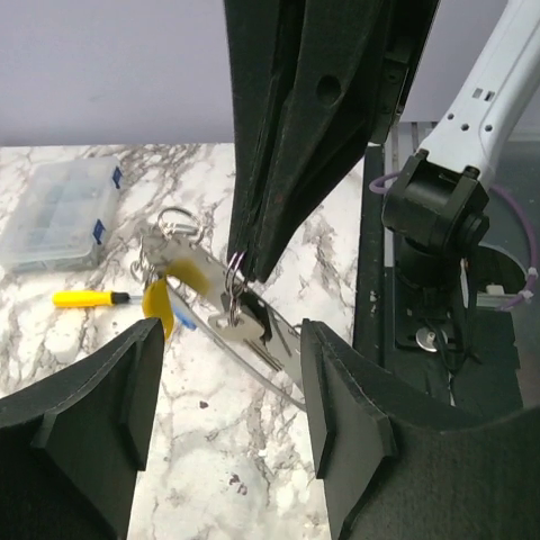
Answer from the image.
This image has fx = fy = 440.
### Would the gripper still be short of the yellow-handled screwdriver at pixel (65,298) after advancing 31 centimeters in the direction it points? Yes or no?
no

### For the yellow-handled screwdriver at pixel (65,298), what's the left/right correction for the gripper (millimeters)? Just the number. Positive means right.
-220

